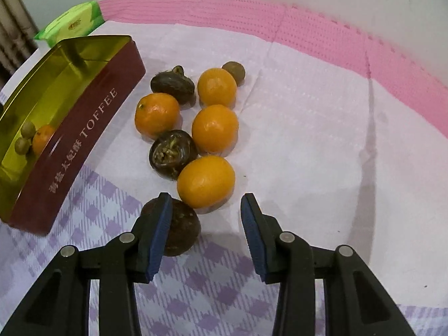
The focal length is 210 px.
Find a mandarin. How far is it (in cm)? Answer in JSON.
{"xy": [206, 182], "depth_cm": 13.0}
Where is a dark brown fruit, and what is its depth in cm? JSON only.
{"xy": [182, 232], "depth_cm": 12.2}
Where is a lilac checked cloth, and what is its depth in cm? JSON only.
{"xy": [224, 297], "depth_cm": 11.7}
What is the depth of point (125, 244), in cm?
7.2
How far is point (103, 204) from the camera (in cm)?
15.8
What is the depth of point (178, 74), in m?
0.182
